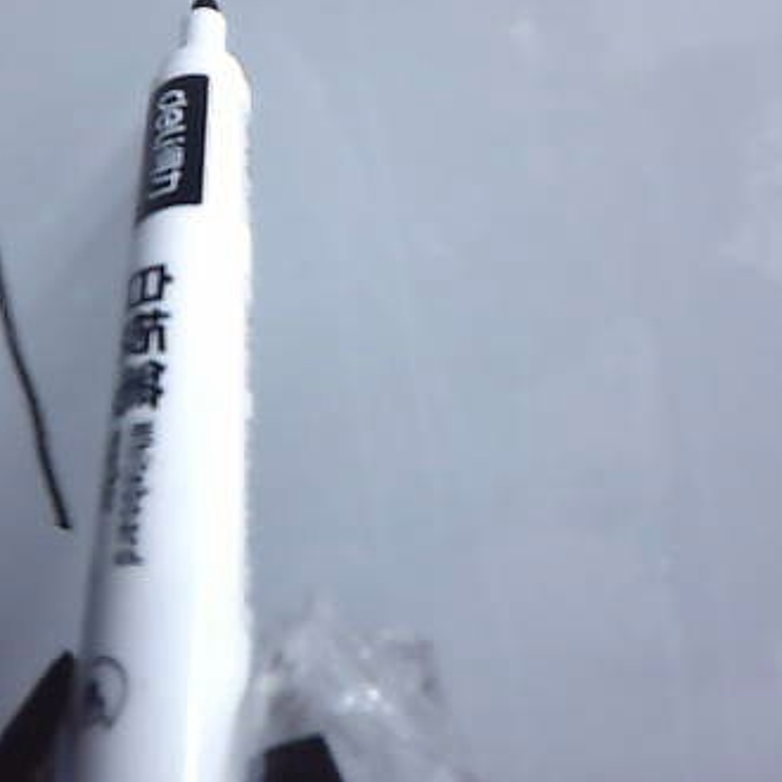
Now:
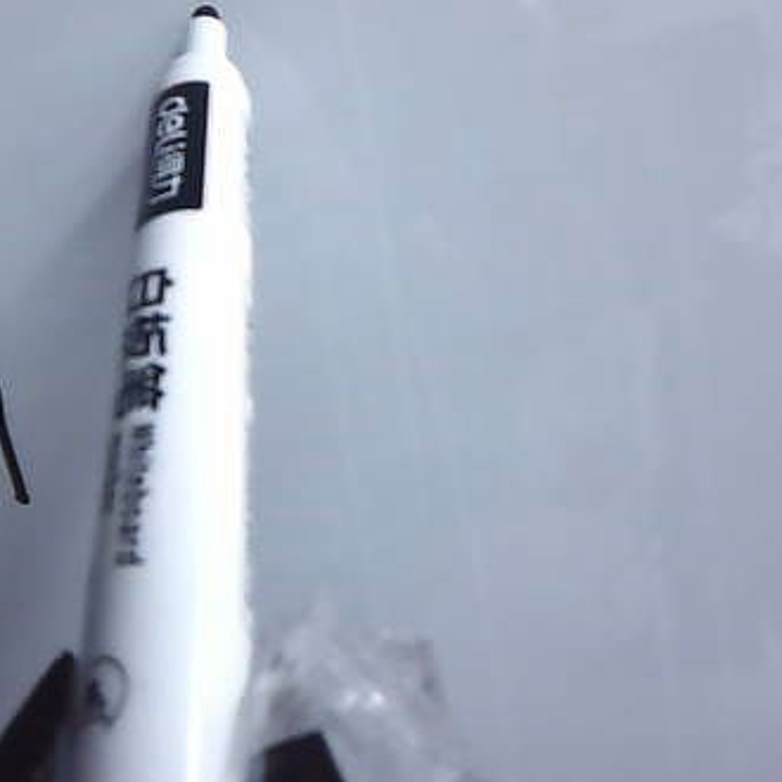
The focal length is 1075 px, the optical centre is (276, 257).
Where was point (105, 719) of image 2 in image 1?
on the gripper
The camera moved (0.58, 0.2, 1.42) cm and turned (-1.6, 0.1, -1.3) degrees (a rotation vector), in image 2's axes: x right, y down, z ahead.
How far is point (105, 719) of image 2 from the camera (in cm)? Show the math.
Same point in image 1: it moves with the camera, so can't triangulate
Depth by eye ≈ 8.6 cm
